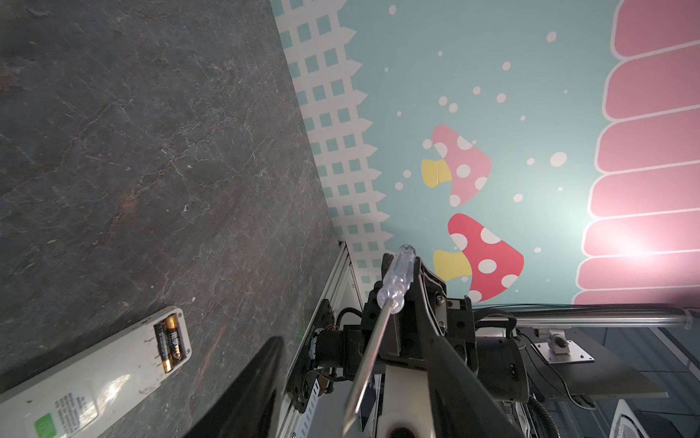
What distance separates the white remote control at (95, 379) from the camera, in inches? 7.0 inches
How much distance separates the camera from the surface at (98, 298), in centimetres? 19.7 centimetres
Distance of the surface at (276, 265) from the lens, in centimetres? 42.3 centimetres
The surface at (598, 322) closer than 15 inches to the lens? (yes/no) no
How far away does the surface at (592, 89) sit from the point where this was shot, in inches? 19.1 inches
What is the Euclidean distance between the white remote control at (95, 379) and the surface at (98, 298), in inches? 2.2 inches
